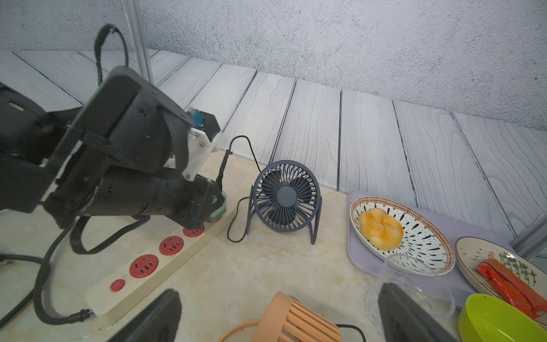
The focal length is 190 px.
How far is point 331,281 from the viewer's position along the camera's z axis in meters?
0.330

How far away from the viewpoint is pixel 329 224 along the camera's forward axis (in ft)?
1.429

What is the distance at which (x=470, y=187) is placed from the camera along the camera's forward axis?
475mm

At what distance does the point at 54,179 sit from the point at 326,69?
0.688 m

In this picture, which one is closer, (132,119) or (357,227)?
(132,119)

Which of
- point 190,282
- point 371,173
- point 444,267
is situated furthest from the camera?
point 371,173

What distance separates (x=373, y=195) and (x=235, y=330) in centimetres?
46.8

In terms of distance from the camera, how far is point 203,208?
0.862 ft

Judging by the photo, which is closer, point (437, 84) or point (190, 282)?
point (190, 282)

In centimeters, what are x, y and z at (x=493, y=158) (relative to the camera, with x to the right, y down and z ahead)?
(55.4, -5.8, 47.4)

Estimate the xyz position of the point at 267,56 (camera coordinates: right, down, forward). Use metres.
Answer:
(-0.013, -0.406, 0.659)

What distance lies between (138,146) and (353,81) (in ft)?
2.169

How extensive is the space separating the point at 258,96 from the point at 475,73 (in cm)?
61.0

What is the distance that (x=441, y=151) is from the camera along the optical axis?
1.619ft

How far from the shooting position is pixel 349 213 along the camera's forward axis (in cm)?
41.3

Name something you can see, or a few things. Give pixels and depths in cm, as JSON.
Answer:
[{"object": "dark blue desk fan", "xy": [285, 197], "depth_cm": 35.5}, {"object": "small orange fan", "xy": [296, 322], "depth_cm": 15.4}, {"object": "cream power strip", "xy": [154, 263], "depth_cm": 29.0}]

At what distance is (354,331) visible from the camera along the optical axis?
0.273 meters

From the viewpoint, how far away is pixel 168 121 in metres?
0.167
